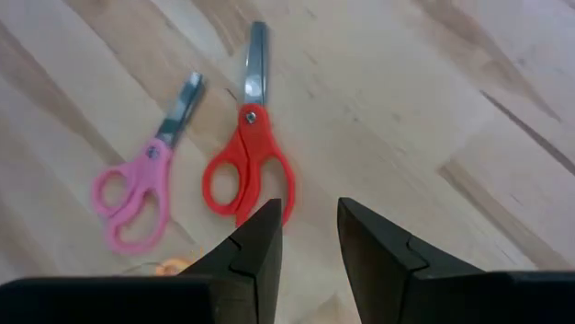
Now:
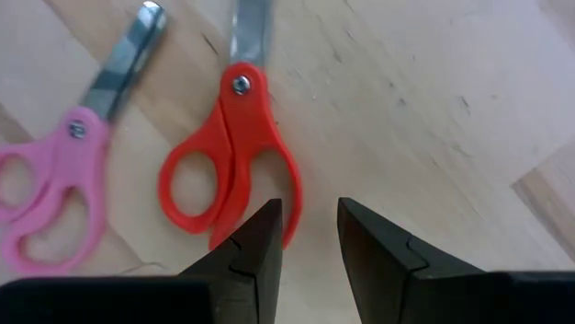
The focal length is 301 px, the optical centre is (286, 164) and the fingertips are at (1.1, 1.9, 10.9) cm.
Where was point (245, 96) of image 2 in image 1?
[254, 124]
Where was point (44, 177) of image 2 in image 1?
[132, 186]
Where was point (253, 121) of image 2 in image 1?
[260, 140]
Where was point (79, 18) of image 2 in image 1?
[153, 86]
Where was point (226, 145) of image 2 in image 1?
[244, 157]
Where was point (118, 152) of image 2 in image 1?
[176, 166]
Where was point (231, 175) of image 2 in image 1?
[247, 176]
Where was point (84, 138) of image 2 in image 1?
[156, 158]
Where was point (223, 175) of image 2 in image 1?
[242, 176]
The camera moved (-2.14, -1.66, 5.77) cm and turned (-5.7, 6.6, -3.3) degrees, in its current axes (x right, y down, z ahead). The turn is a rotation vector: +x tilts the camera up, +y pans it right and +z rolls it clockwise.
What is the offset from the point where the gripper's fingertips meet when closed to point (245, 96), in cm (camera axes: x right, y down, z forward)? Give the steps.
Same point in image 1: (254, 124)
Lens distortion: small
Corrected for the turn = (254, 124) rotated by (5.7, -6.6, 3.3) degrees = (221, 89)
Shift in x = 221 - 245 = -24 px
Pixels from centre = 221 - 286 = -65 px
Depth = (focal length * move right - pixels from centre * move ahead) / shift = (301 * (-2.14) - (-65) * 5.77) / (-24) = (-644.14 - (-375.05)) / (-24) = -269.09 / (-24) = 11.2 cm
Right of the camera = (x - centre x) * depth / focal length = (245 - 286) * 11.2 / 301 = -1.5 cm
Down from the camera = (y - centre y) * depth / focal length = (96 - 164) * 11.2 / 301 = -2.5 cm
Offset = (right, down, depth) - fingertips = (-1.5, -2.5, 11.2) - (1.1, 1.9, 10.9) = (-2.6, -4.4, 0.3) cm
Between the fingers? no
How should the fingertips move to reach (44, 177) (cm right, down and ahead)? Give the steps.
Same point in image 1: (132, 186)
Lens distortion: small
Corrected for the turn = (132, 186) rotated by (5.7, -6.6, 3.3) degrees = (85, 146)
Shift in x = 85 - 44 = 41 px
Pixels from centre = 85 - 286 = -201 px
Depth = (focal length * move right - pixels from centre * move ahead) / shift = (301 * (-2.14) - (-201) * 5.77) / 41 = (-644.14 - (-1159.77)) / 41 = 515.63 / 41 = 12.6 cm
Right of the camera: about -10.3 cm
Down from the camera: about 0.6 cm
Offset = (right, down, depth) - fingertips = (-10.3, 0.6, 12.6) - (1.1, 1.9, 10.9) = (-11.4, -1.3, 1.7) cm
Between the fingers? no
